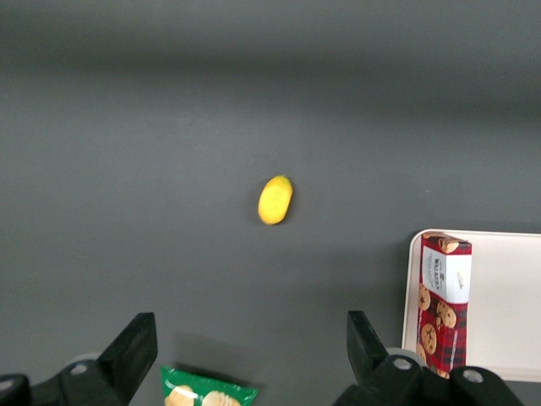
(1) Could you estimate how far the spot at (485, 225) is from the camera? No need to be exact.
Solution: 56 cm
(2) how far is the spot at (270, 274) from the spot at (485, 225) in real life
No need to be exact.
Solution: 38 cm
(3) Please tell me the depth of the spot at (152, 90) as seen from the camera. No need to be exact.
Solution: 56 cm
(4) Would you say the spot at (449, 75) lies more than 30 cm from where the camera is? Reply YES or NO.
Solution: YES
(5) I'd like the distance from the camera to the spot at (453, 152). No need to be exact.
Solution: 55 cm
